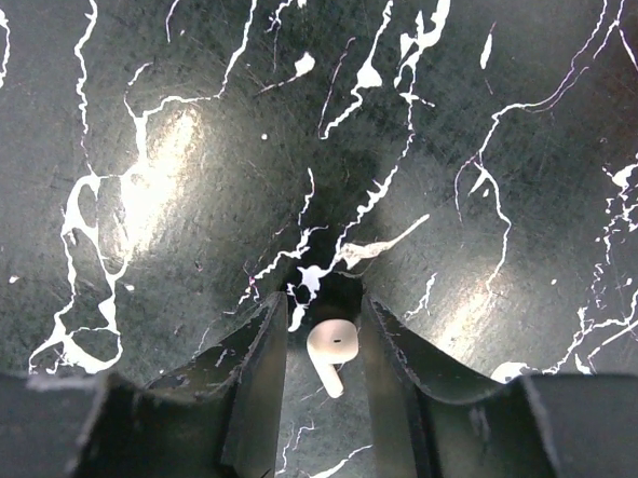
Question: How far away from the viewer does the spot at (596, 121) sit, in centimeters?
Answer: Roughly 14.3cm.

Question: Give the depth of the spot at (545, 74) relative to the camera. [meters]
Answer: Roughly 0.140m.

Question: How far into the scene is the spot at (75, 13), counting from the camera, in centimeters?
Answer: Roughly 13.0cm.

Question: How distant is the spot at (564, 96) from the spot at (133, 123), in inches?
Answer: Roughly 5.6in.

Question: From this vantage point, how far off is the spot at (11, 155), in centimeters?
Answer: Roughly 13.8cm.

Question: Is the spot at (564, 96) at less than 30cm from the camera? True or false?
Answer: True.

